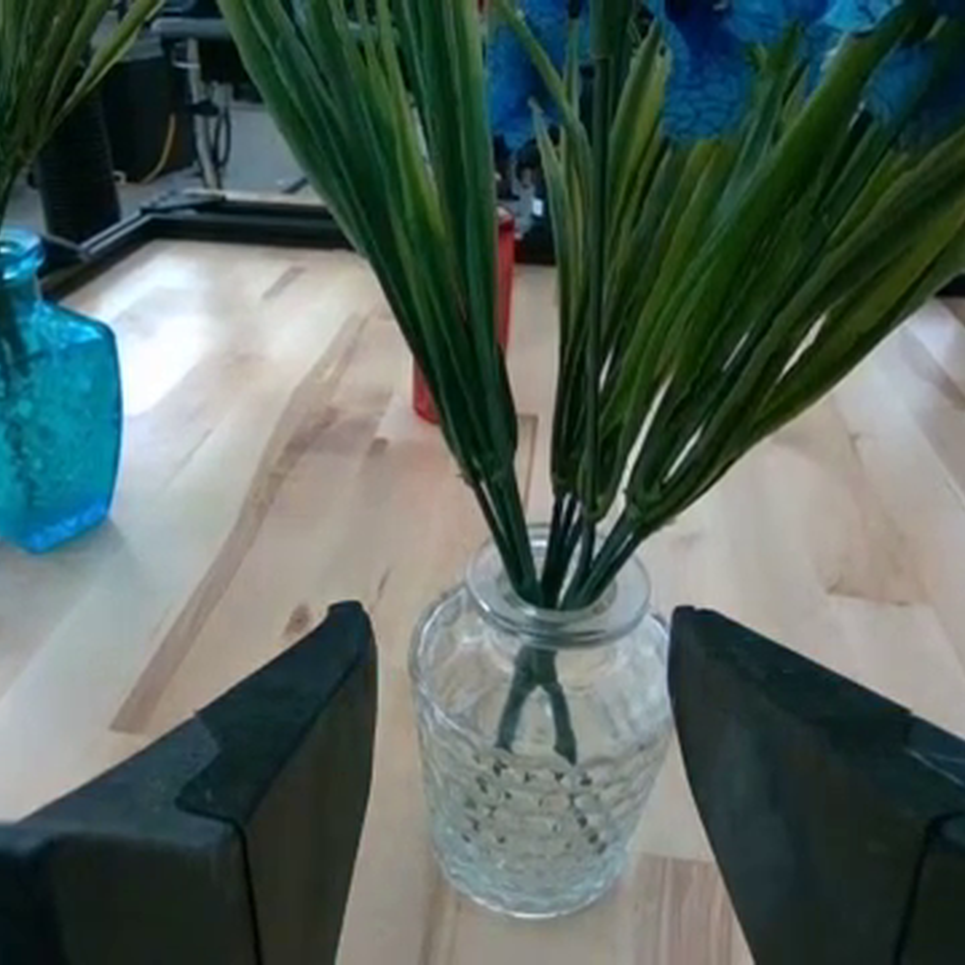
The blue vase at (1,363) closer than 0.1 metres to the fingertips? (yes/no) No
